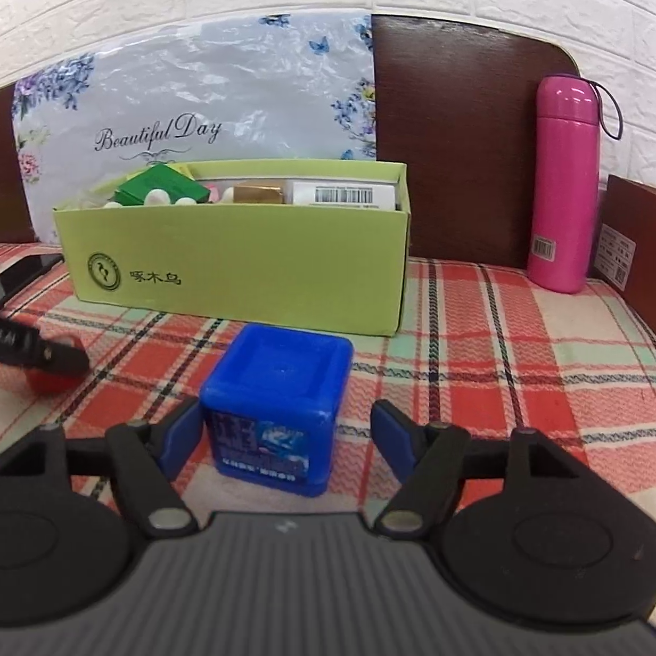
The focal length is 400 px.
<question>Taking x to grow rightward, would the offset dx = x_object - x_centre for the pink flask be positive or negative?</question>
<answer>Positive.</answer>
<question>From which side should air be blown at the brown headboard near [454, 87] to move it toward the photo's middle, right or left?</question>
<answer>Right.</answer>
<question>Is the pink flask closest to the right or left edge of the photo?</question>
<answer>Right.</answer>
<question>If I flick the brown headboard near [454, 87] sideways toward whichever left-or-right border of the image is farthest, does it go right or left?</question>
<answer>Left.</answer>
